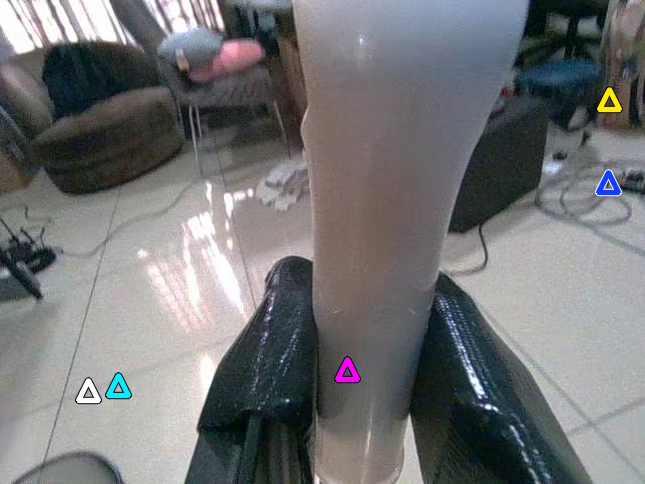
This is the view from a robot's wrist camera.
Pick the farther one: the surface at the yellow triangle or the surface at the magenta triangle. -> It would be the surface at the yellow triangle.
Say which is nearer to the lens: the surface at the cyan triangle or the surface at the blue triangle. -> Pretty sure it's the surface at the cyan triangle.
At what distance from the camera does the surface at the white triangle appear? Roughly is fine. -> 97 cm from the camera.
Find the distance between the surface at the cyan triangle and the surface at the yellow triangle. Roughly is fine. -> Straight line: 169 cm.
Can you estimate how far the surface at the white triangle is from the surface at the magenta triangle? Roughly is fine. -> Around 111 cm.
